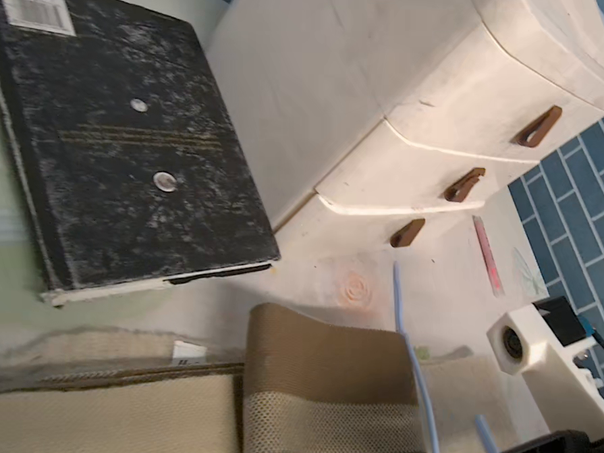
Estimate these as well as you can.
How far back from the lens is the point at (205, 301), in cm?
~34 cm
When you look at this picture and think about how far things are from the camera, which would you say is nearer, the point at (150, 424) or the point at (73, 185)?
the point at (150, 424)
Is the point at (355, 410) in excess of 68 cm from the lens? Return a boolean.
false
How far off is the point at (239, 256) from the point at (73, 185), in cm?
~11 cm
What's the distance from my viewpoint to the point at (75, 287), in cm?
~28 cm
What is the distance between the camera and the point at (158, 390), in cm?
~27 cm
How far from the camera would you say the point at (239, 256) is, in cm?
~34 cm
